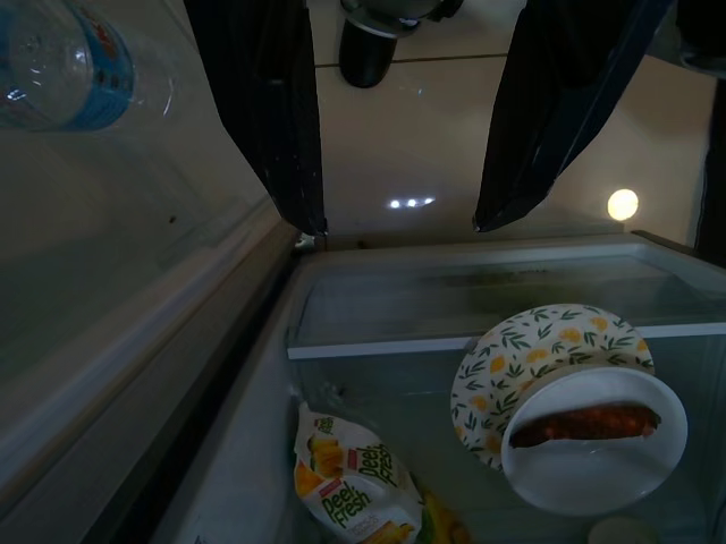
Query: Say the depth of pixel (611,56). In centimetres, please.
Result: 6.3
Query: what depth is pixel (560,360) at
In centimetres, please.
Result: 31.5
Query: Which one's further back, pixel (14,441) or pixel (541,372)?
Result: pixel (541,372)
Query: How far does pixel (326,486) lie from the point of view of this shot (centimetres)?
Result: 26.9
